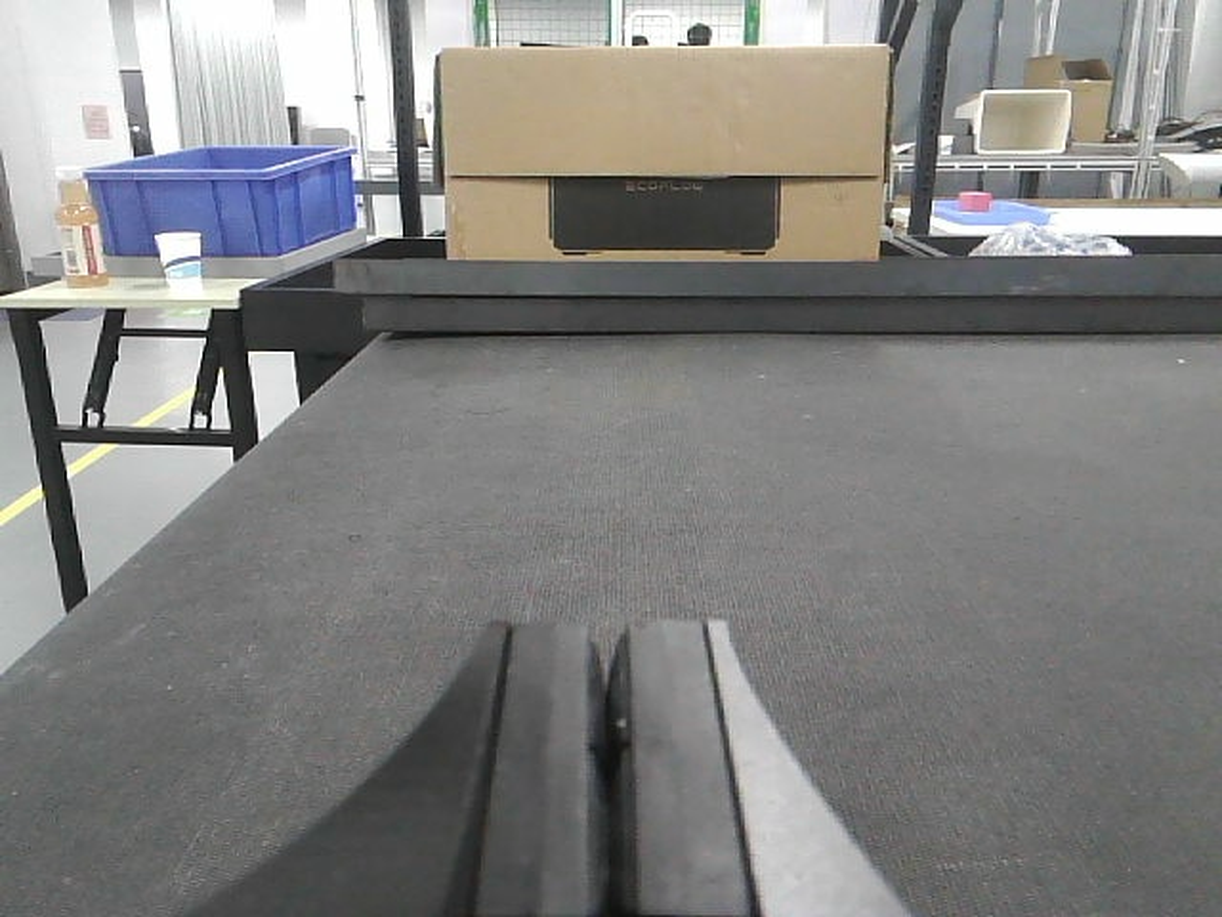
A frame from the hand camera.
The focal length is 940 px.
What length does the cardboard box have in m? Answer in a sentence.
The actual length of the cardboard box is close to 0.46 m.
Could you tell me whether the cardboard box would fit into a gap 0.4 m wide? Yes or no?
Yes
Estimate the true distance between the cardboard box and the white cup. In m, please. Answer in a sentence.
A straight line from the cardboard box to the white cup would be 0.91 m long.
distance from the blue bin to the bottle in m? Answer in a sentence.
The Euclidean distance from the blue bin to the bottle measures 0.21 m.
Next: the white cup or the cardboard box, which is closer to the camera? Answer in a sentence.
The nearer to the camera, of the white cup and the cardboard box, is the cardboard box.
